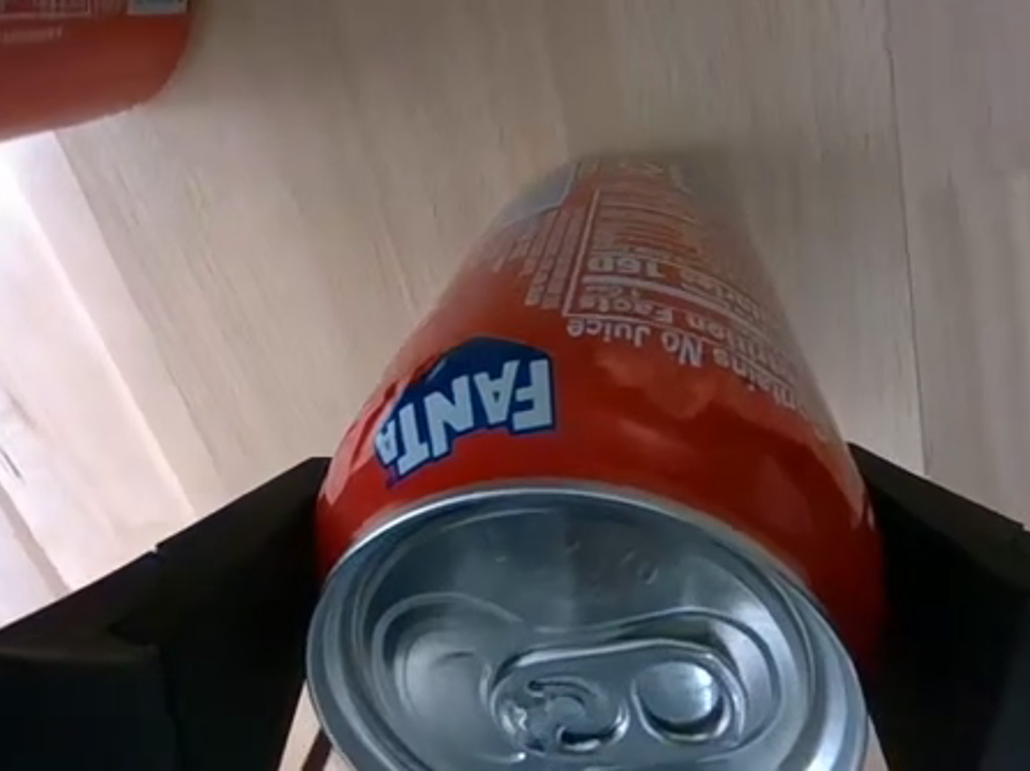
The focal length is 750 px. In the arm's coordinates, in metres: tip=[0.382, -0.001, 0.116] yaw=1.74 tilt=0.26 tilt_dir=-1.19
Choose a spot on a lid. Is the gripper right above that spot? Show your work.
Lid: pixel (557, 629)
Where the gripper would land: (547, 492)
Gap right in the image ≈ 0.007 m
Gap up in the image ≈ 0.006 m (measured in the arm's xy plane; from this camera angle, the point appears below the landing spot)
Image right, in the arm's axes = (cos(yaw), sin(yaw)) = (cos(1.74), sin(1.74)) = (-0.168, 0.986)
Image up, in the arm's axes = (-sin(yaw), cos(yaw)) = (-0.986, -0.168)
Move = gap right × image right + gap up × image up = 0.007 × (-0.168, 0.986) + 0.006 × (-0.986, -0.168) = (-0.007, 0.006) m
Target = tip + move = (0.382, -0.001) + (-0.007, 0.006) = (0.375, 0.005) m
Length of the move = √((-0.007)² + 0.006²) = 0.009 m
Lined up (within 0.02 m)? 0.009 < 0.02, so yes
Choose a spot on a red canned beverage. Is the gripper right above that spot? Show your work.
Red canned beverage: pixel (603, 585)
Where the gripper would land: (547, 492)
Gap right in the image ≈ 0.011 m
Gap up in the image ≈ 0.011 m (measured in the arm's xy plane; from this camera angle, the point appears below the landing spot)
Image right, in the arm's axes = (cos(yaw), sin(yaw)) = (cos(1.74), sin(1.74)) = (-0.168, 0.986)
Image up, in the arm's axes = (-sin(yaw), cos(yaw)) = (-0.986, -0.168)
Move = gap right × image right + gap up × image up = 0.011 × (-0.168, 0.986) + 0.011 × (-0.986, -0.168) = (-0.013, 0.009) m
Target = tip + move = (0.382, -0.001) + (-0.013, 0.009) = (0.369, 0.008) m
Length of the move = √((-0.013)² + 0.009²) = 0.016 m
Lined up (within 0.02 m)? 0.016 < 0.02, so yes
